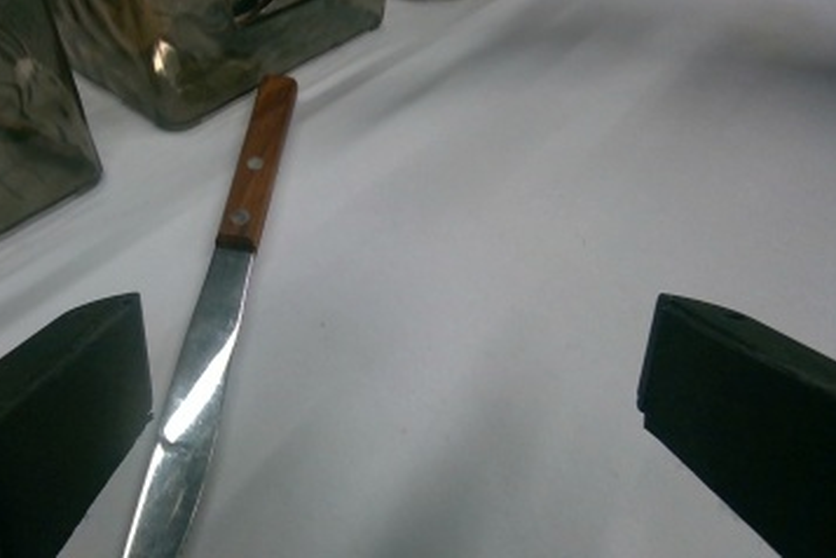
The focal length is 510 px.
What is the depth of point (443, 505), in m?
0.127
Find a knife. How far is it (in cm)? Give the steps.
Position in the image: (214, 336)
Opposite edges: (192, 313), (239, 326)
Apparent size = sqrt((239 - 192)^2 + (326 - 313)^2) = 49 px
True size ≈ 1.5 cm
Distance from the camera = focal length * true size / apparent size = 510 * 1.5 / 49 = 15.6 cm
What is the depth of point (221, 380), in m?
0.139
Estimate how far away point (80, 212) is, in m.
0.176
